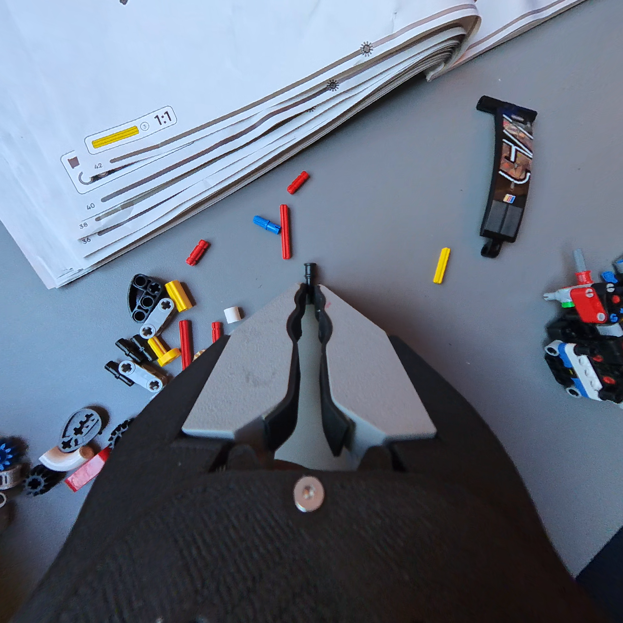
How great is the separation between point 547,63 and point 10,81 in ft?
1.07

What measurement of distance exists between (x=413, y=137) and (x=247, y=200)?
11.5 cm

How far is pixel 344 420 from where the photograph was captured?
69mm

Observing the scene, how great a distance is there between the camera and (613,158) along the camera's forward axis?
7.55 inches

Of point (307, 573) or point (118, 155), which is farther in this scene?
point (118, 155)

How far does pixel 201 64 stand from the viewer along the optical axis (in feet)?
0.45

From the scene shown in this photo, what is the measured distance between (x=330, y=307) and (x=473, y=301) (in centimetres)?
11.7

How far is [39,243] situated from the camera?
0.432 feet

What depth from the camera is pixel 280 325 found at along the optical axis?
100 mm

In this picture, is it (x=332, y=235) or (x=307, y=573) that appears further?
(x=332, y=235)

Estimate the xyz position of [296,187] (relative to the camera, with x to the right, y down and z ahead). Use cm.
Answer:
(-0.9, -7.2, 15.2)

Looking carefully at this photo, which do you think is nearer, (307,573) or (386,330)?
(307,573)

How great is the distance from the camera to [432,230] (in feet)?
0.55

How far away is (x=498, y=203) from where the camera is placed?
16.2cm

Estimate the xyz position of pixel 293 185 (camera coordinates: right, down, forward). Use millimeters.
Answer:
(-10, -73, 151)

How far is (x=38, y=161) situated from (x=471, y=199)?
0.25 metres

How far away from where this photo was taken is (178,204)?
0.451 ft

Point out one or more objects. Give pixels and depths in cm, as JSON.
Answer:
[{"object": "long red axle", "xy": [285, 231], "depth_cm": 14.9}, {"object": "small black pin", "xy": [309, 274], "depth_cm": 15.1}, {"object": "open booklet", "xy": [168, 84], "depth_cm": 13.7}, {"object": "blue pin", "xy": [266, 224], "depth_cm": 14.7}, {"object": "yellow axle", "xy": [441, 265], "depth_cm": 16.5}, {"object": "partly built model", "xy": [586, 354], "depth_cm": 15.4}]
